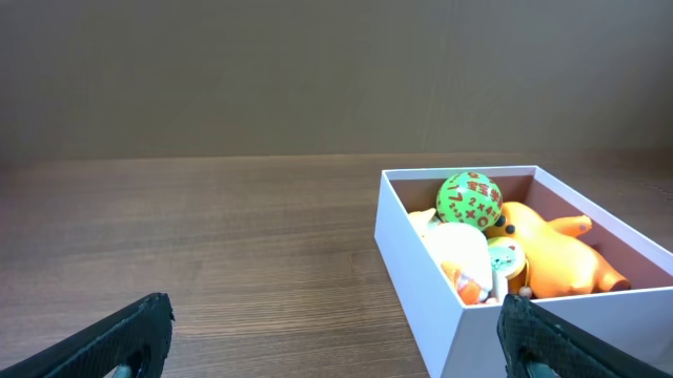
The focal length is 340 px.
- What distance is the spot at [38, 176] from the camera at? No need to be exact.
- The depth of the spot at [38, 176] is 52 cm.
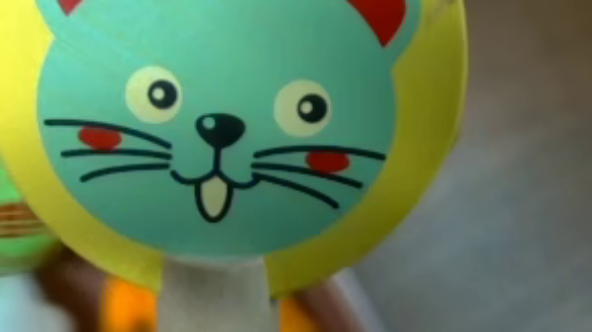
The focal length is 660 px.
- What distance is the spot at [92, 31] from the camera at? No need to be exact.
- The depth of the spot at [92, 31] is 7 cm.
